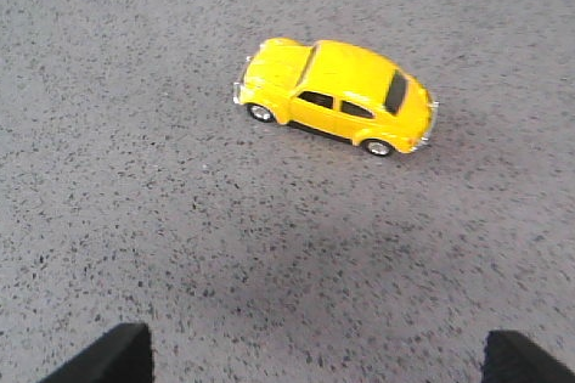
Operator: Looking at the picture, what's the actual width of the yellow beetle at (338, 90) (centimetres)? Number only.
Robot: 4.9
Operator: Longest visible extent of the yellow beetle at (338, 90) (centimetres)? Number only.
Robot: 10.8
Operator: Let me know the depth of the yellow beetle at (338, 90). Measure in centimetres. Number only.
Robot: 30.7
